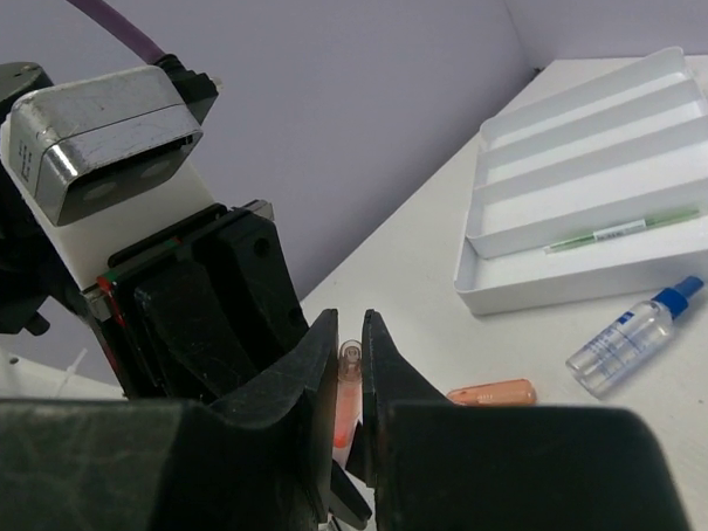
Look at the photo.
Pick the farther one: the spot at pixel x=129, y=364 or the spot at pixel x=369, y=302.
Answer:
The more distant is the spot at pixel x=369, y=302.
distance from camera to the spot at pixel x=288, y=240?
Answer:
The spot at pixel x=288, y=240 sits about 728 mm away.
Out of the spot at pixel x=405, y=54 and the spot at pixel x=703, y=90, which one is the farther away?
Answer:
The spot at pixel x=405, y=54, I'd say.
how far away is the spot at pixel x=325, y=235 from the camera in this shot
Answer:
Approximately 754 mm.
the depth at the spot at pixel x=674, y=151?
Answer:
I'd say 482 mm.
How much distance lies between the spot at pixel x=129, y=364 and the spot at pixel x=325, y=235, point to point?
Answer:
approx 595 mm
